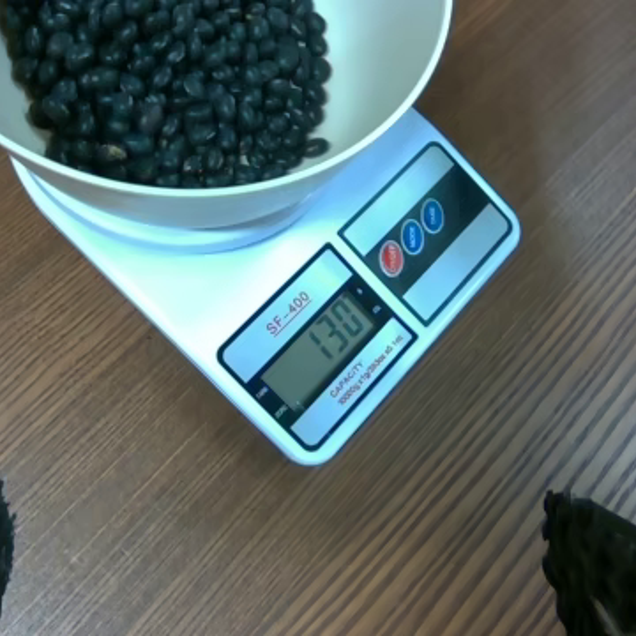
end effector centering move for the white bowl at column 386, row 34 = right 3.6 centimeters / up 7.4 centimeters
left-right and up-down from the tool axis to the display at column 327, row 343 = right 1.5 centimeters / down 4.0 centimeters
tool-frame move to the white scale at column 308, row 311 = right 0.7 centimeters / down 2.9 centimeters / forward 14.2 centimeters
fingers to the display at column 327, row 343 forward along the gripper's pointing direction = 13.7 centimeters
